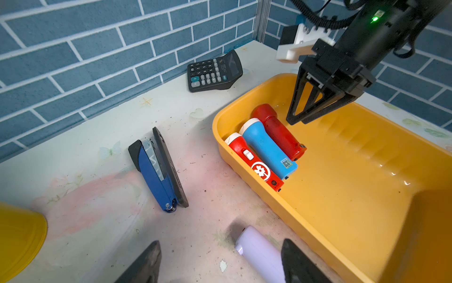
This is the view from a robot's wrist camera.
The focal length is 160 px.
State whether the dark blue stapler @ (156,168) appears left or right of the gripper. Left.
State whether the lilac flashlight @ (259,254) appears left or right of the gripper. Right.
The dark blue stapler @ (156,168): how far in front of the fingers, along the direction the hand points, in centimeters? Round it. 16 cm.
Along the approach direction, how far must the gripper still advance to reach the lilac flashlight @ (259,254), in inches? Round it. 2 in.
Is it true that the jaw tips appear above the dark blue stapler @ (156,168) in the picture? No.
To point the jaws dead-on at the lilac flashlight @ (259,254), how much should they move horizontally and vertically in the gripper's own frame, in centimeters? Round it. Right by 5 cm, down by 11 cm.
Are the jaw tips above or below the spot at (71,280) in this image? Above.
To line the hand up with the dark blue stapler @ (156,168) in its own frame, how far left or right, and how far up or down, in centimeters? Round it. Left by 11 cm, down by 5 cm.
